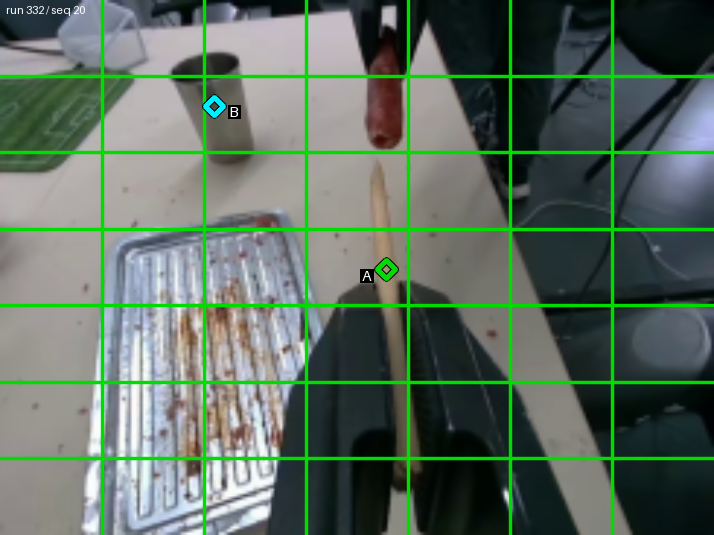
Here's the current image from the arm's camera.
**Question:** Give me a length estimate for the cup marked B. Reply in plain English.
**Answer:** It comes to about 99 mm.

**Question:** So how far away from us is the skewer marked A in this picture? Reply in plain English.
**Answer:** Approximately 96 mm.

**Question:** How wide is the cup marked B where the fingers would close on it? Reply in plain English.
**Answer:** Something like 51 mm.

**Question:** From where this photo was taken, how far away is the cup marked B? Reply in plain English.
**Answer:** Close to 377 mm.

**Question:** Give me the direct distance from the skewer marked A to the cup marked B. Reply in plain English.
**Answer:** About 337 mm, straight-line.

